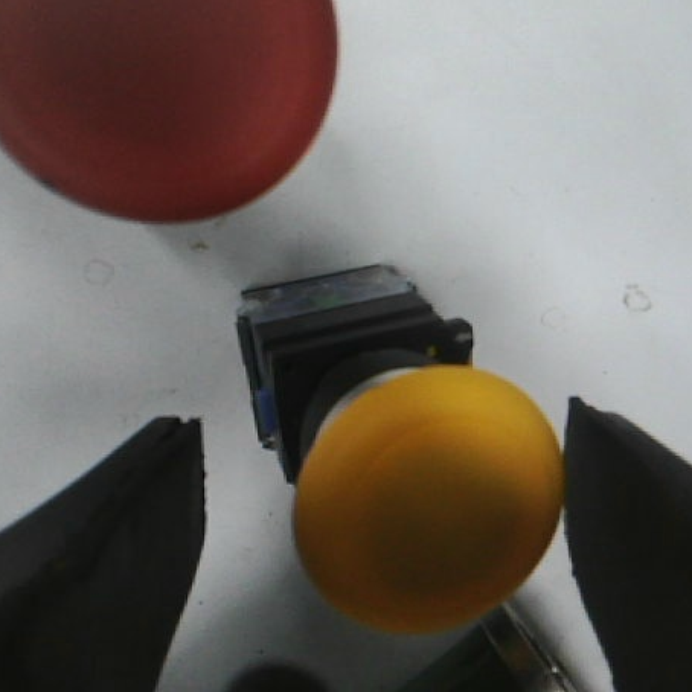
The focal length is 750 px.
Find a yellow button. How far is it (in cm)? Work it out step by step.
Position in the image: (429, 502)
Edges: (329, 600), (529, 400)
Apparent size = √((529 − 329)² + (600 − 400)²) = 283 px
Real size ≈ 3.8 cm
Distance = focal length × real size / apparent size = 750 × 3.8 / 283 = 10.1 cm
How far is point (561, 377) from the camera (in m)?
0.194
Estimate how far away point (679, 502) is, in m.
0.084
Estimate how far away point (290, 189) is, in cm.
16.2
